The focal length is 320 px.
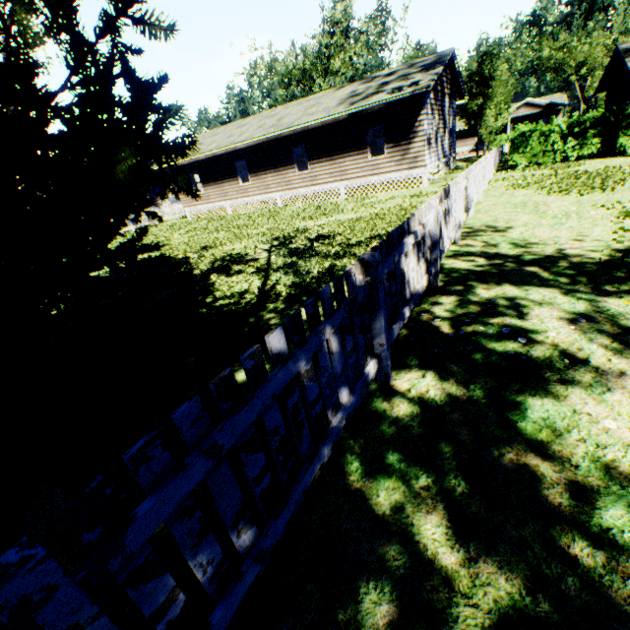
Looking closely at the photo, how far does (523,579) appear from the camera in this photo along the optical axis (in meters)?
1.72

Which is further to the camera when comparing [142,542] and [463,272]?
[463,272]

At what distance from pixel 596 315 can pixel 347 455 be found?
348cm

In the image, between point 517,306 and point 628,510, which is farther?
point 517,306

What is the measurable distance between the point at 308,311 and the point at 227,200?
82.0ft

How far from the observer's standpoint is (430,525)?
2.05 m

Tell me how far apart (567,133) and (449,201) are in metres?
14.9

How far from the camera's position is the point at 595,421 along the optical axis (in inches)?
98.4

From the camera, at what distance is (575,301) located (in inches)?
162

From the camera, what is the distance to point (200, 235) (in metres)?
16.6

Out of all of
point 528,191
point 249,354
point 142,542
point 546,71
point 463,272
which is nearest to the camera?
point 142,542

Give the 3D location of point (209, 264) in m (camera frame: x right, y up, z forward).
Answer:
(-3.47, 1.66, 10.34)

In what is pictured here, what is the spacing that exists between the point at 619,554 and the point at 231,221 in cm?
2059

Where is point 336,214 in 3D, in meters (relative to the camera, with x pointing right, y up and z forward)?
(1.00, 4.76, 14.85)

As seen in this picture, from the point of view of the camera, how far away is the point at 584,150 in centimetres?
1456

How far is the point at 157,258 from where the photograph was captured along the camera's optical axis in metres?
13.2

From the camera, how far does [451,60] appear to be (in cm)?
1884

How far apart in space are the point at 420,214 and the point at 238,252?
25.9 feet

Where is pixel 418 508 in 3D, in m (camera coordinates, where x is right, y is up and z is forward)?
(0.71, -1.33, 2.16)

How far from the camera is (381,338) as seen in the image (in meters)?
3.10

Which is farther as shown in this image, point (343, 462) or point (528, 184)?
point (528, 184)

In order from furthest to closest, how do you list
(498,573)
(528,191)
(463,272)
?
1. (528,191)
2. (463,272)
3. (498,573)

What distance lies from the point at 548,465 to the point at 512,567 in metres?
0.82
